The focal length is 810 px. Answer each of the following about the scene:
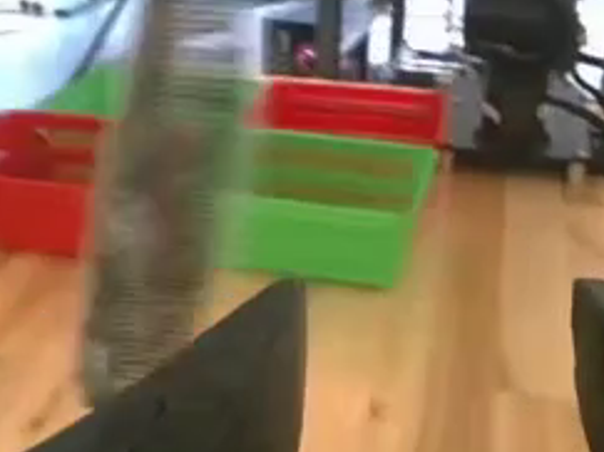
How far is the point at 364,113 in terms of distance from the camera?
664mm

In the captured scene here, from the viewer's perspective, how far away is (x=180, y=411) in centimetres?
7.0

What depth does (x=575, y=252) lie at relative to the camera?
0.53 meters

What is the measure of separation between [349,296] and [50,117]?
272 millimetres

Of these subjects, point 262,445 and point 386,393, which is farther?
point 386,393

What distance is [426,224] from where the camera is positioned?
0.57m

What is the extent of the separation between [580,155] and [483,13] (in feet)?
0.46

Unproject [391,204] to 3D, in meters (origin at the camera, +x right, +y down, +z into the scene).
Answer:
(0.065, -0.015, 0.569)

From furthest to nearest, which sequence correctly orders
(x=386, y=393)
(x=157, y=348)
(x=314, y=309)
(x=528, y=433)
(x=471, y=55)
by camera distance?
(x=471, y=55)
(x=314, y=309)
(x=386, y=393)
(x=528, y=433)
(x=157, y=348)

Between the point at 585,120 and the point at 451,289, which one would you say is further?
the point at 585,120

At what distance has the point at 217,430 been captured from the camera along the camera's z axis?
0.07 meters

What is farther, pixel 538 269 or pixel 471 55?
pixel 471 55

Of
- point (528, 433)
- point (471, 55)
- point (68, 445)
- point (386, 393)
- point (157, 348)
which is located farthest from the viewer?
point (471, 55)

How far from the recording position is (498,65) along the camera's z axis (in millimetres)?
640

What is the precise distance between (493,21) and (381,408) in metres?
0.34

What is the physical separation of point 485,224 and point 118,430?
0.52 meters

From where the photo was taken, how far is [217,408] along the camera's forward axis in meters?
0.07

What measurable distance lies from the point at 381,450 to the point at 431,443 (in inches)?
0.93

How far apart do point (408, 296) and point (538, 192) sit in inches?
7.37

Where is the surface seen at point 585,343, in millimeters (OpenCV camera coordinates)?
(35, 15, 98)

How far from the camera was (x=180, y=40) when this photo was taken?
0.566ft

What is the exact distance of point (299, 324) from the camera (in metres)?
0.09

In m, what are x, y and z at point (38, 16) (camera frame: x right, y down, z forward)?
(-1.419, -1.146, 4.442)
